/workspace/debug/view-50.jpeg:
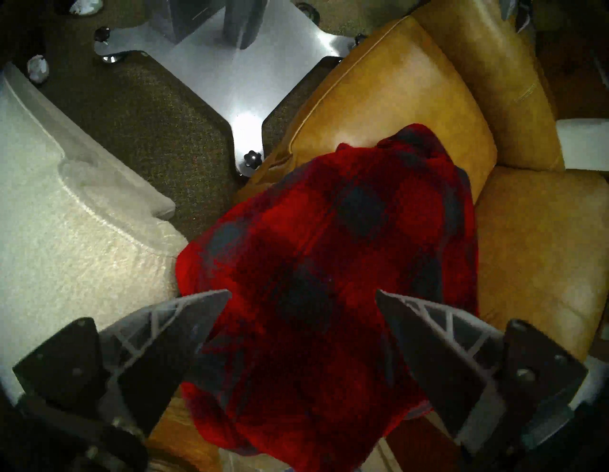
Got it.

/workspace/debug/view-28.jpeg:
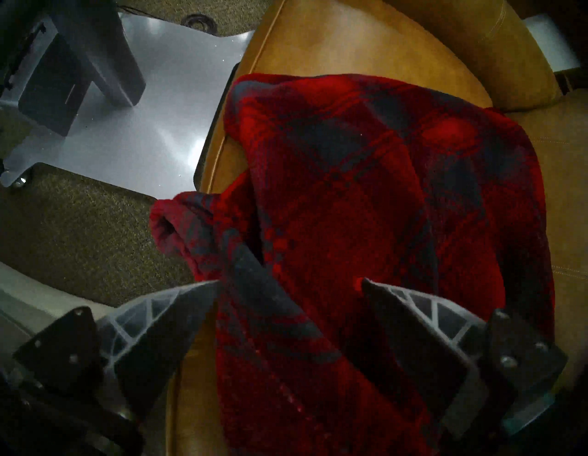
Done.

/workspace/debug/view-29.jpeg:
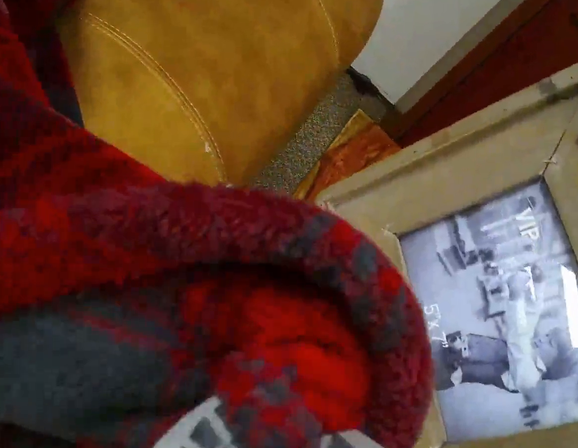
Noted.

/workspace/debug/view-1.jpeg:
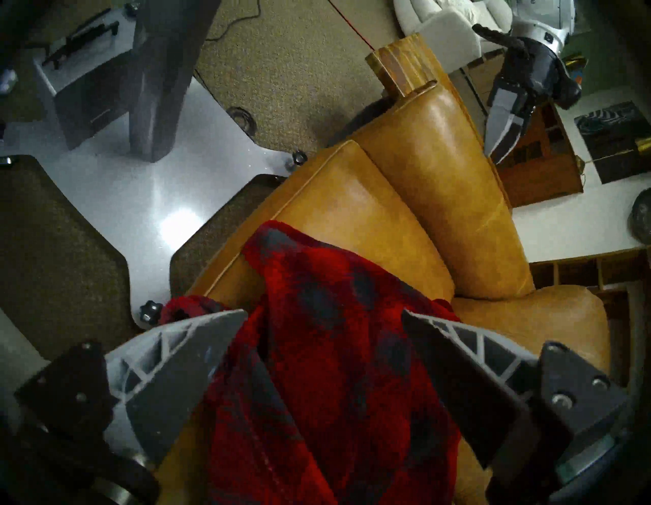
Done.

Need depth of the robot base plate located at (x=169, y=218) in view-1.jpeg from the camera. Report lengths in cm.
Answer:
The camera is 65.1 centimetres from the robot base plate located at (x=169, y=218) in view-1.jpeg.
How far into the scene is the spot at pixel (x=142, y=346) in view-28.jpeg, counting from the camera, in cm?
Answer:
6.1 centimetres, roughly.
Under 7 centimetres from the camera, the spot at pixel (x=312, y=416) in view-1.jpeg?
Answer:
No
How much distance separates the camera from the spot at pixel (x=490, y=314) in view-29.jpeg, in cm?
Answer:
Its depth is about 33.6 centimetres.
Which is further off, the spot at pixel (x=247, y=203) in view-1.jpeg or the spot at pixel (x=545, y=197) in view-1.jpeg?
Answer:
Looks like the spot at pixel (x=545, y=197) in view-1.jpeg.
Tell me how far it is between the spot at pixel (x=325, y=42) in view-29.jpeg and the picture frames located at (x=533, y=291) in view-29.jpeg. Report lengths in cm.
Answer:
approx 37.2 centimetres
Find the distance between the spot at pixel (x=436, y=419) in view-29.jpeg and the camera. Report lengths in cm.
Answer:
Somewhere near 33.1 centimetres.
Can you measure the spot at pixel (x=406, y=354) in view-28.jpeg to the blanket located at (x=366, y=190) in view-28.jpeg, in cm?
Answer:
Approximately 9.6 centimetres.
